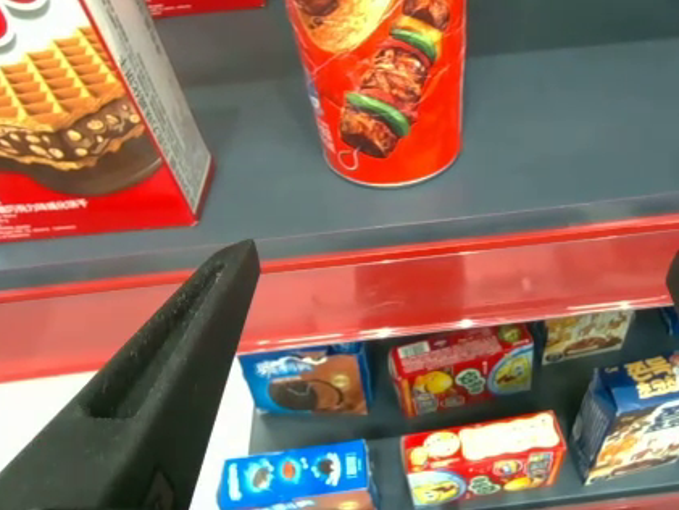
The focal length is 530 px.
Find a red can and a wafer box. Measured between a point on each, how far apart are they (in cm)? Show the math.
Red can: at (379, 42), depth ≈ 18.2 cm
Wafer box: at (57, 150), depth ≈ 18.9 cm
Difference in the image plane ≈ 12.3 cm
Depth difference = 18.9 - 18.2 = 0.7 cm
Distance = √(difference in the image plane² + depth difference²) = √(12.3² + 0.7²) = 12.3 cm
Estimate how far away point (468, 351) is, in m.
0.529
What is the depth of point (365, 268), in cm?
21.0
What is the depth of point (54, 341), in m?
0.214
